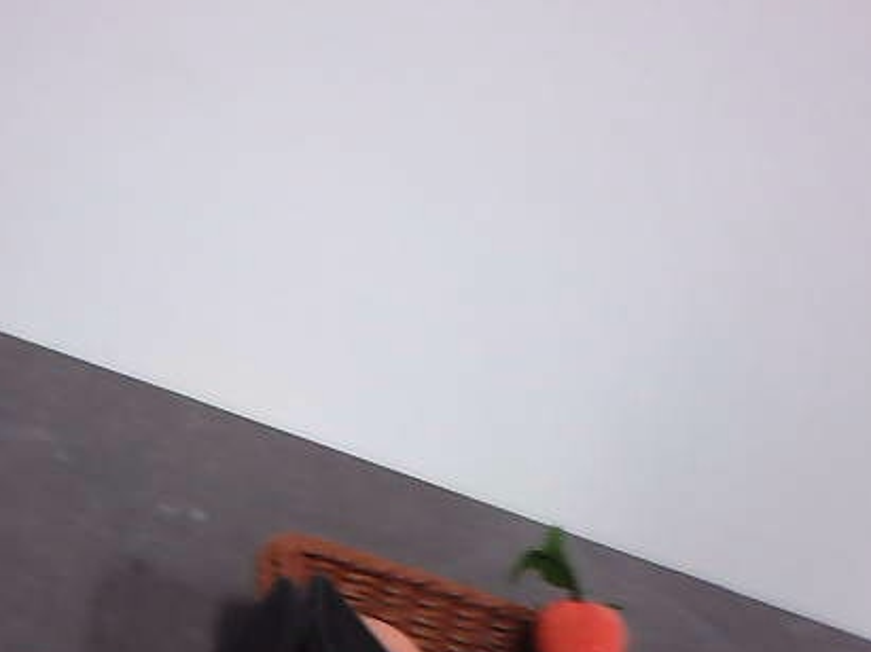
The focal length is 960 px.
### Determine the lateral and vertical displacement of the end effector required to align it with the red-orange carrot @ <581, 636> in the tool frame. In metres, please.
0.126 m to the right / 0.195 m down

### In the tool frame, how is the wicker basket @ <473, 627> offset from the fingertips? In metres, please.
0.082 m to the right / 0.211 m down / 0.293 m forward

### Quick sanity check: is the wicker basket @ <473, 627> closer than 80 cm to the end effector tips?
Yes

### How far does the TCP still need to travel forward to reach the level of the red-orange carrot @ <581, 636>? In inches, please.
10.5 in

